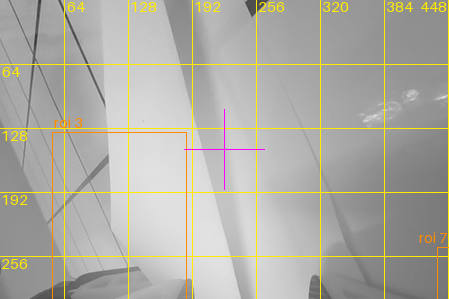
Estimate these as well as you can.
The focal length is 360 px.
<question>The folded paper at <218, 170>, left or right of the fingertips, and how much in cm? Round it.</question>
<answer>Left by 1 centimetre.</answer>
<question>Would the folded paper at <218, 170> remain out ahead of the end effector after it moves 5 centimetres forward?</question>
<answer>No.</answer>
